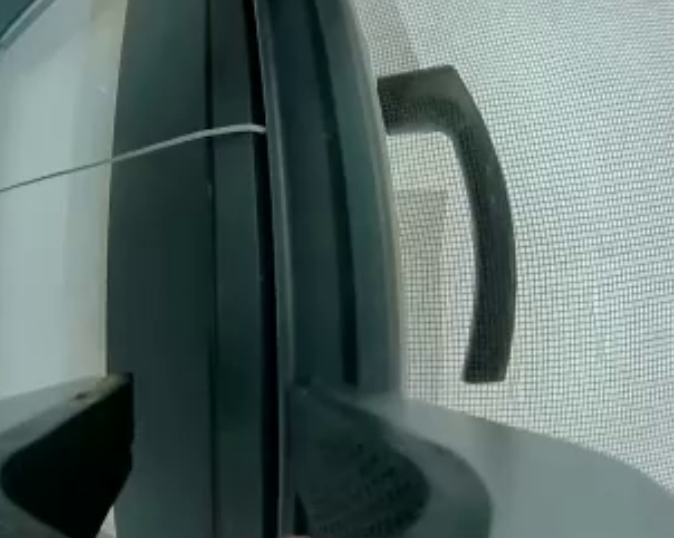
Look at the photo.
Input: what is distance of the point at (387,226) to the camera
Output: 11.8 centimeters
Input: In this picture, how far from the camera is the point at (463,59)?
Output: 16.9 centimeters
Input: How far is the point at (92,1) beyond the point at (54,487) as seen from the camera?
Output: 24.2 centimeters
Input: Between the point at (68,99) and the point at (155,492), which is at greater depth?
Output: the point at (68,99)
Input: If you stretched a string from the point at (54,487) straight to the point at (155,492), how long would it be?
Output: 9.3 centimeters
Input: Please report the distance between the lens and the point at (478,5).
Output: 16.5 centimeters
